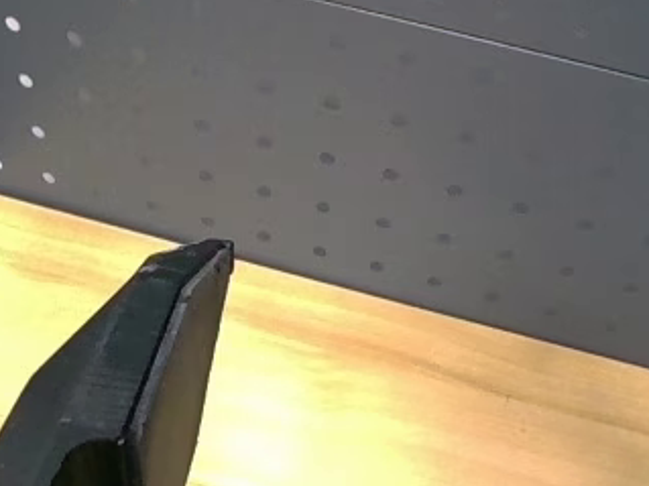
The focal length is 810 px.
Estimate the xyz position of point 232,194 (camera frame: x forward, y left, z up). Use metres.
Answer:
(0.332, 0.037, 0.020)

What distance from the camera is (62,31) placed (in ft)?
0.995

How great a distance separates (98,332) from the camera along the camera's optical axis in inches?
3.72

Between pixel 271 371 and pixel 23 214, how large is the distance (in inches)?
5.75

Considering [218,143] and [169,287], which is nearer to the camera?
[169,287]

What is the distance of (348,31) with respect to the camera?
0.862 ft

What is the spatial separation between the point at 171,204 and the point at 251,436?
4.27 inches

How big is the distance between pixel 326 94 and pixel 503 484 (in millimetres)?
152

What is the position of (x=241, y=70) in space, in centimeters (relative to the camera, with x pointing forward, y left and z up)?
(28.8, 3.0, 6.1)

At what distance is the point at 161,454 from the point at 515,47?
194mm

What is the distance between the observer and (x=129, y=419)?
8.2 cm

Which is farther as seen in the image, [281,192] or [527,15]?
[281,192]

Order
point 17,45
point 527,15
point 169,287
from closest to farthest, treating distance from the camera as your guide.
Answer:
point 169,287 → point 527,15 → point 17,45

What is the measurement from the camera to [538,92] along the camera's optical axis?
0.255m

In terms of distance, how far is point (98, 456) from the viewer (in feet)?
0.262

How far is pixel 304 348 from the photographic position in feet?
1.068

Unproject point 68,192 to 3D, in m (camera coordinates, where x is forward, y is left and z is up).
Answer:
(0.365, 0.113, 0.022)

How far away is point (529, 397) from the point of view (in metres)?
0.306

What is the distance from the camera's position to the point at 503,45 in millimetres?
248

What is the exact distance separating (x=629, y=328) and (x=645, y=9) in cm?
13.6

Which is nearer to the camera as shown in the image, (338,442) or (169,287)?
(169,287)

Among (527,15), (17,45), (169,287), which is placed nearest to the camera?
(169,287)

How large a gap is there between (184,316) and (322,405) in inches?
8.37
